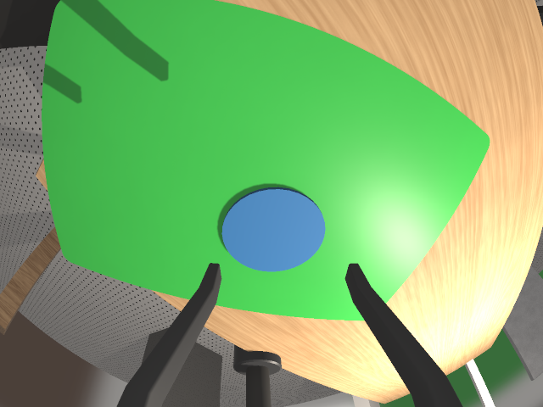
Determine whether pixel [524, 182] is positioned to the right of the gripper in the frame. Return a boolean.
True
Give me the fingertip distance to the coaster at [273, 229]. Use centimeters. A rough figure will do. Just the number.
10
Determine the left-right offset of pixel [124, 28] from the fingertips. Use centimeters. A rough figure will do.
left 12
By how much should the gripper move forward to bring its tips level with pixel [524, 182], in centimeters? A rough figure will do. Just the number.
12
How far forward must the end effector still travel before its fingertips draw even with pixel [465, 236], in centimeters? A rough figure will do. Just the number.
11
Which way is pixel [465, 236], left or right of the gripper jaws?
right
